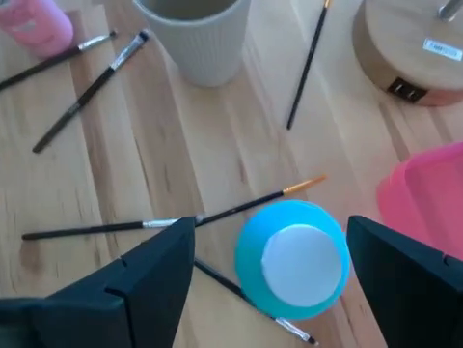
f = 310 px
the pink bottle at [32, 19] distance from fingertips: 278 mm
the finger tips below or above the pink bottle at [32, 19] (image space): below
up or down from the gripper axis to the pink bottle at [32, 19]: up
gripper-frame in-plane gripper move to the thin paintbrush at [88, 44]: 165 mm to the left; 67 mm up
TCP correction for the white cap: 8 mm to the right; 9 mm down
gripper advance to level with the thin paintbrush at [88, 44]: 228 mm
